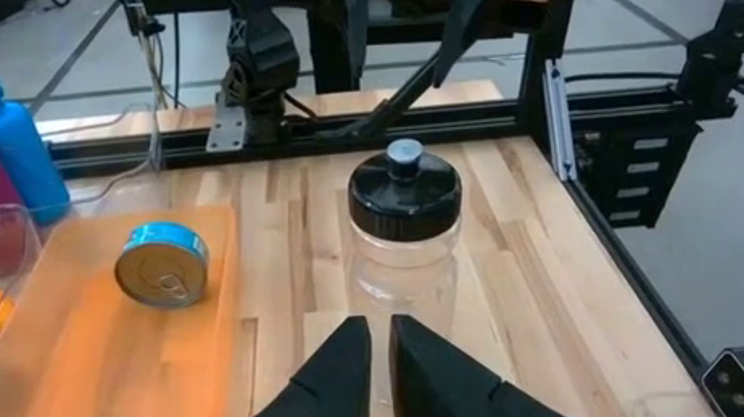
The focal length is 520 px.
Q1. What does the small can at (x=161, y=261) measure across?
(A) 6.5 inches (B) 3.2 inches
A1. B

